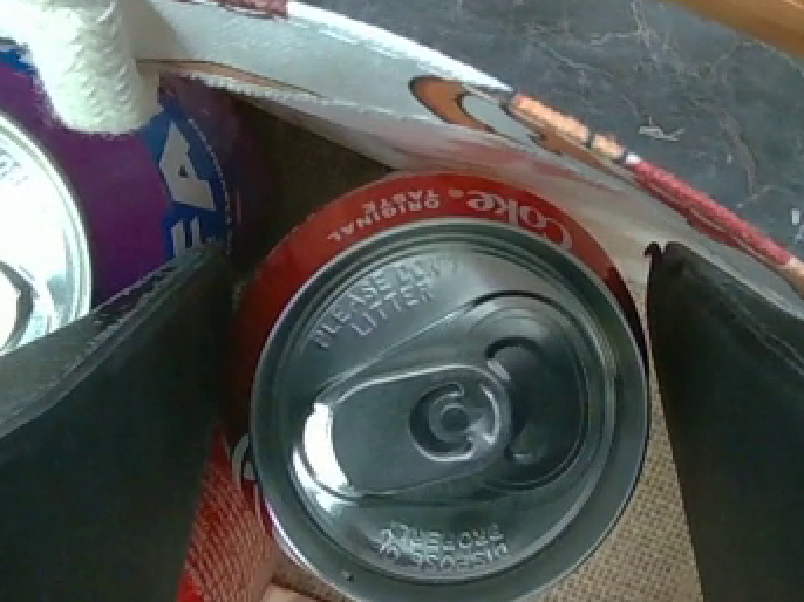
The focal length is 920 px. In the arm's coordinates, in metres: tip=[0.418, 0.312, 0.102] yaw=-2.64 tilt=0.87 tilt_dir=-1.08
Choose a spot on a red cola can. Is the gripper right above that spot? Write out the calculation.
Red cola can: pixel (444, 345)
Spot straight below the gripper: (436, 277)
Error right in the picture ≈ 0.001 m
Error up in the picture ≈ -0.006 m
Picture right, in the arm's axes = (cos(yaw), sin(yaw)) = (cos(-2.64), sin(-2.64)) = (-0.877, -0.481)
Picture up, in the arm's axes = (-sin(yaw), cos(yaw)) = (0.481, -0.877)
Move = error right * picture right + error up * picture up = 0.001 * (-0.877, -0.481) + (-0.006) * (0.481, -0.877) = (-0.004, 0.005) m
New position = tip + move = (0.418, 0.312) + (-0.004, 0.005) = (0.414, 0.317) m
Length of the move = sqrt((-0.004)^2 + 0.005^2) = 0.006 m
Lined up (within 0.02 m)? 0.006 < 0.02, so yes
